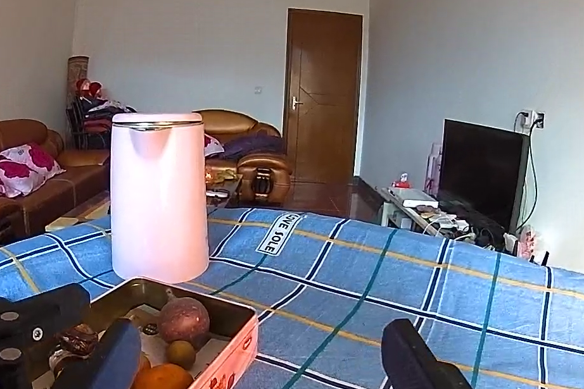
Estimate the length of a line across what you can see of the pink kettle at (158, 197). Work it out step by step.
Physical span ≈ 12.4 cm
Endpoints: (111, 199), (204, 196)
Apparent span = √((204 − 111)² + (199 − 196)²) = 93 px
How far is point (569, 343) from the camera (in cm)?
33.4
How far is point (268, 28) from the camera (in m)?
4.105
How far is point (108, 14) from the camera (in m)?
3.968
